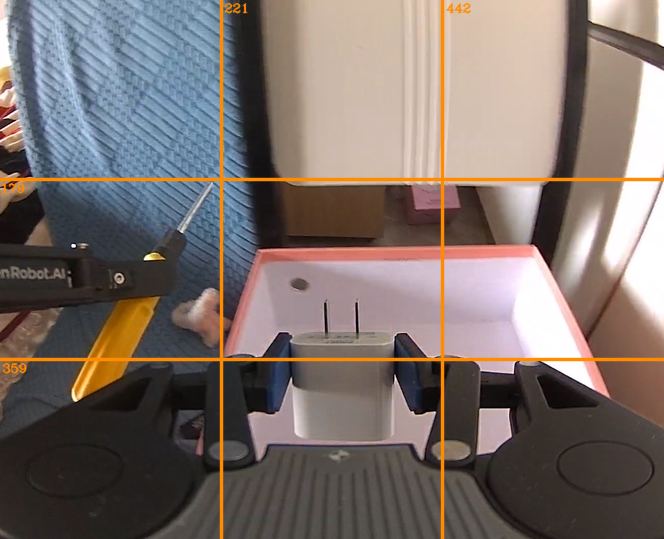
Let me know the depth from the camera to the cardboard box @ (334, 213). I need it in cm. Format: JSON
{"estimate_cm": 111.3}

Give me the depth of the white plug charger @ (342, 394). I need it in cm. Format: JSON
{"estimate_cm": 11.9}

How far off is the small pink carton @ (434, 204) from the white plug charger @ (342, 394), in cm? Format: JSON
{"estimate_cm": 115.9}

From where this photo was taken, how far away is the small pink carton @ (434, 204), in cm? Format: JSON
{"estimate_cm": 120.0}

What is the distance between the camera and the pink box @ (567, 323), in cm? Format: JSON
{"estimate_cm": 29.9}

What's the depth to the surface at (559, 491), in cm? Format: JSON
{"estimate_cm": 4.3}

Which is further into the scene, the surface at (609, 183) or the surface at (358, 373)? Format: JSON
{"estimate": "surface at (609, 183)"}

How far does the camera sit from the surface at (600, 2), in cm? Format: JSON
{"estimate_cm": 35.0}

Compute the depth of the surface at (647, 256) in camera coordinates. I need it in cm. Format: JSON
{"estimate_cm": 33.7}

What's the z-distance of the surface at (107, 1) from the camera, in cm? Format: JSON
{"estimate_cm": 28.1}

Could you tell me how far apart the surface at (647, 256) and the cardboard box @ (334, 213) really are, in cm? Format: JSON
{"estimate_cm": 87.3}

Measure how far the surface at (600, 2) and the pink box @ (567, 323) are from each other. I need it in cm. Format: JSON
{"estimate_cm": 49.1}

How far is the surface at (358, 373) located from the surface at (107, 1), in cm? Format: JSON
{"estimate_cm": 44.2}

